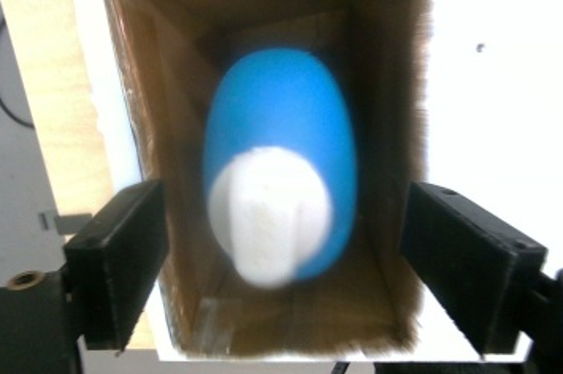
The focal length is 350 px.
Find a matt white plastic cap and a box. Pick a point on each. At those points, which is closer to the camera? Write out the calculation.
Matt white plastic cap: at (270, 203), depth ≈ 9.6 cm
Box: at (181, 38), depth ≈ 16.5 cm
Depths: 9.6 < 16.5
Closer to the camera: matt white plastic cap
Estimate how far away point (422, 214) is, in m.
0.091
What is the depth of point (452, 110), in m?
0.253
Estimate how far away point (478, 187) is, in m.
0.263
